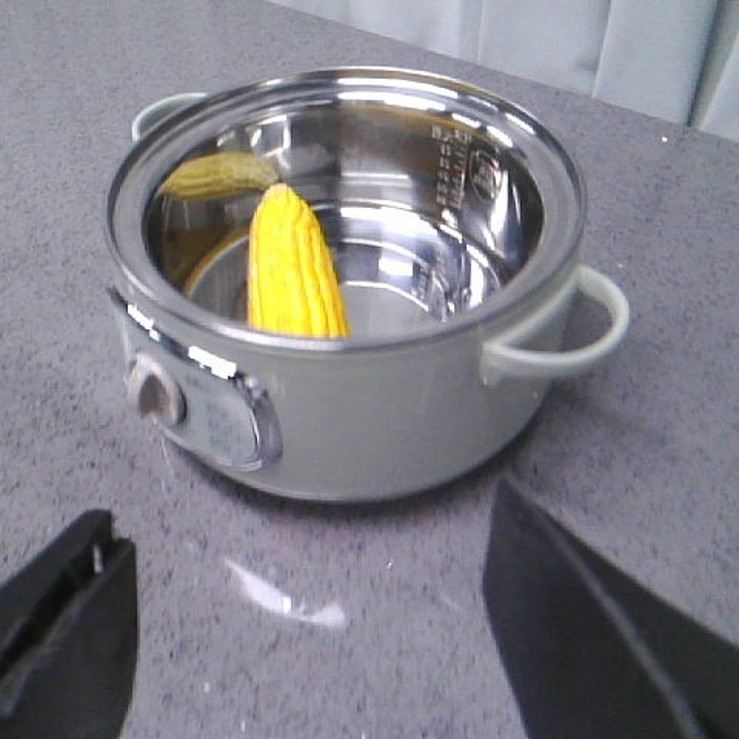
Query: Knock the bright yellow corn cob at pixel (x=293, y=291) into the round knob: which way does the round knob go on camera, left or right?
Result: Left.
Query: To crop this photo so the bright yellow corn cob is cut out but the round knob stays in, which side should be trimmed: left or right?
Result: Right.
